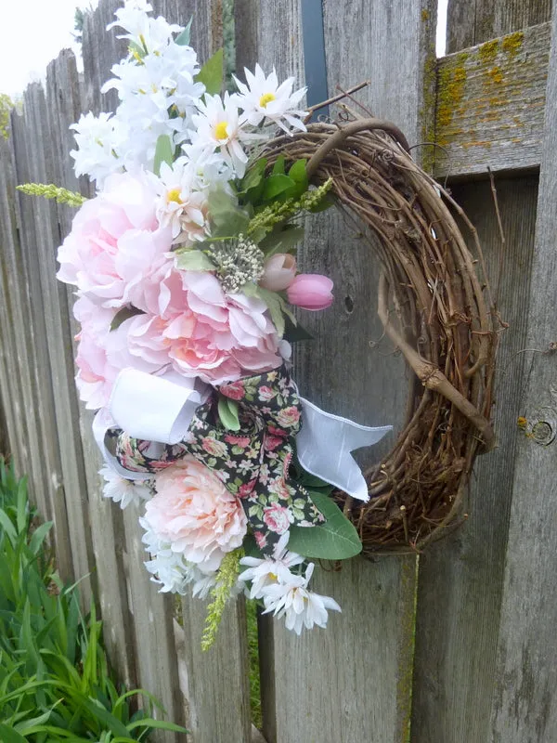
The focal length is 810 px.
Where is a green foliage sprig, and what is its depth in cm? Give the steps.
Pixel: (221, 595)
Endpoints: (203, 649), (239, 547)
Size in pixels = sqrt((239 - 203)^2 + (649 - 547)^2) = 108 px
Physical size ≈ 10.0 cm
Distance from the camera = focal length * physical size / size in pixels = 810 * 10.0 / 108 = 75.0 cm
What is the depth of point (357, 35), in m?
0.780
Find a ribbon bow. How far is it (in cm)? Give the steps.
Pixel: (241, 448)
Endpoints: (99, 414), (361, 475)
Size in pixels = sqrt((361 - 99)^2 + (475 - 414)^2) = 269 px
Physical size ≈ 24.8 cm
Distance from the camera = focal length * physical size / size in pixels = 810 * 24.8 / 269 = 74.7 cm
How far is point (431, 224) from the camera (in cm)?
67.8
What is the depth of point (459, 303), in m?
0.675
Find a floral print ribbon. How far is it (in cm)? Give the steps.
Pixel: (241, 453)
Endpoints: (111, 429), (323, 516)
Size in pixels = sqrt((323 - 111)^2 + (516 - 429)^2) = 229 px
Physical size ≈ 21.3 cm
Distance from the camera = focal length * physical size / size in pixels = 810 * 21.3 / 229 = 75.3 cm
